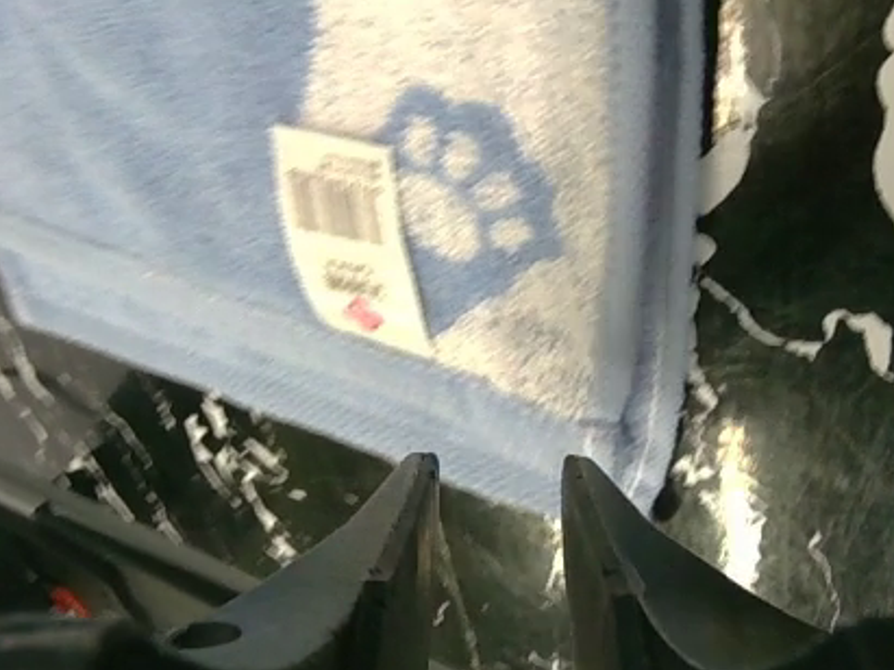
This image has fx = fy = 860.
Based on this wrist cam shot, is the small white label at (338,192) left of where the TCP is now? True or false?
true
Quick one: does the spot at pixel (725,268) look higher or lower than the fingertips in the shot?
In the shot, the spot at pixel (725,268) appears higher than the fingertips.
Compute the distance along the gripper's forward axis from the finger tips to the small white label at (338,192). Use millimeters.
51 millimeters more.
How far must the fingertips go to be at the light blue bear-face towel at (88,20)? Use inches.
About 5.4 inches straight-line.
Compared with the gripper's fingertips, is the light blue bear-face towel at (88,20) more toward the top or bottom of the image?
The light blue bear-face towel at (88,20) is closer to the top edge than the gripper's fingertips.
